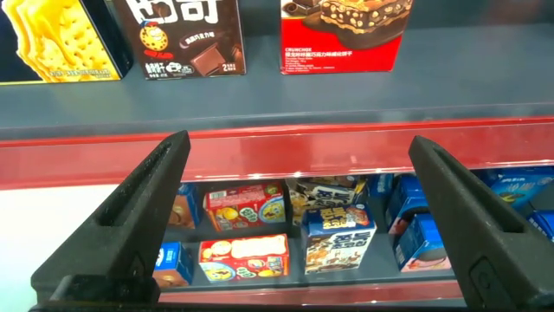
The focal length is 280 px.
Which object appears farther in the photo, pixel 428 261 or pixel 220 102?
pixel 428 261

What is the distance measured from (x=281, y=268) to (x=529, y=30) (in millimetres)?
479

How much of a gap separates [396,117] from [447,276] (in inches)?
18.33

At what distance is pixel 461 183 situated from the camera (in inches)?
3.78

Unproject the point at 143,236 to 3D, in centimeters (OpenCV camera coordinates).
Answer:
(-4.0, 2.3, 8.4)

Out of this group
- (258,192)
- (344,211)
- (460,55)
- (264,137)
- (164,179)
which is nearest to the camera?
(164,179)

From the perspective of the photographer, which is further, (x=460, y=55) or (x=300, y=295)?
(x=300, y=295)

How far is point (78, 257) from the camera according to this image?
6.9 centimetres

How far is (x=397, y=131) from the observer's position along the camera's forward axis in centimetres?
21.9

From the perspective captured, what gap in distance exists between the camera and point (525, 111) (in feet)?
0.727

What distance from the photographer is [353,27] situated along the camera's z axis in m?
0.223

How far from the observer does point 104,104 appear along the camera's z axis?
246mm

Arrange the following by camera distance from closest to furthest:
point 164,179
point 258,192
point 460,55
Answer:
point 164,179 < point 460,55 < point 258,192

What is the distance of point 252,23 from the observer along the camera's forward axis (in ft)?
1.064

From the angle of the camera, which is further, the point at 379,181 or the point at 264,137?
the point at 379,181

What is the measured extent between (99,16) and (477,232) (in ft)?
0.950

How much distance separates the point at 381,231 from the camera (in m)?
0.587

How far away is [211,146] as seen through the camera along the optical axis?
0.222 metres

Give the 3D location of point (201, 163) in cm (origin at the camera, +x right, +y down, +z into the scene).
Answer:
(-6.1, 0.4, 22.7)

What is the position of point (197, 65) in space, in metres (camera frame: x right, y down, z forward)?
(-0.071, -0.083, 0.252)

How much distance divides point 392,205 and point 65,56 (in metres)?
0.552

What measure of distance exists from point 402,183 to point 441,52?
0.290 meters

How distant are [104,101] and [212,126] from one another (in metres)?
0.106
